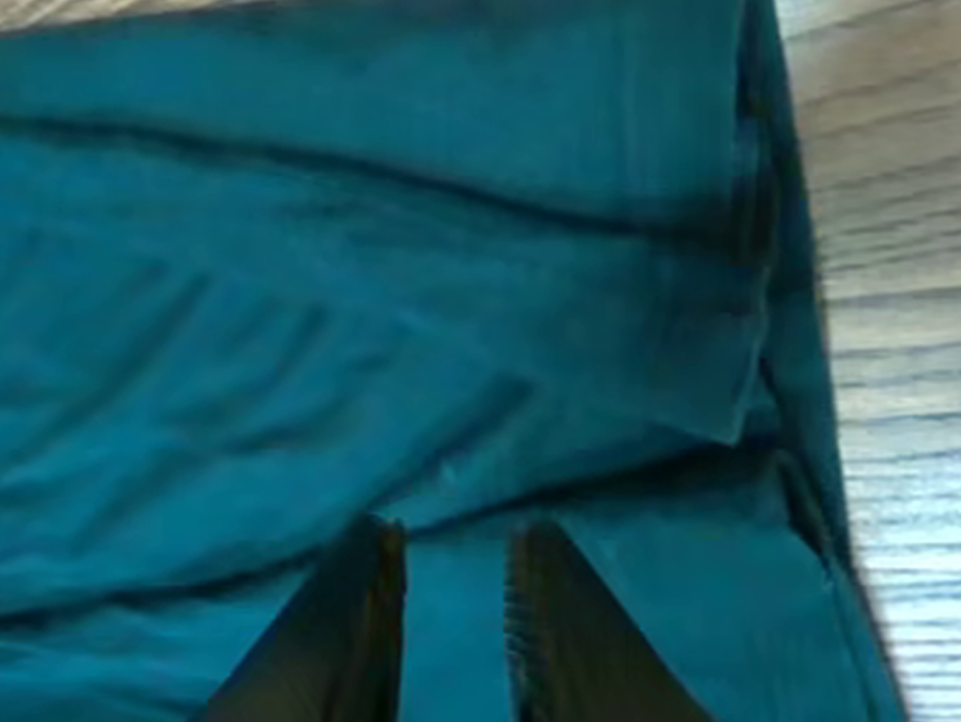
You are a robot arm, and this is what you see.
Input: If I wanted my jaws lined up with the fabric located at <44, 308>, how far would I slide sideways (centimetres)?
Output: About 11.4 cm to the left.
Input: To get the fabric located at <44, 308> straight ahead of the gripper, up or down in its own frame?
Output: Move down.
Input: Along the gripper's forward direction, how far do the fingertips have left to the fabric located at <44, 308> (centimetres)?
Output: 15.2 cm.
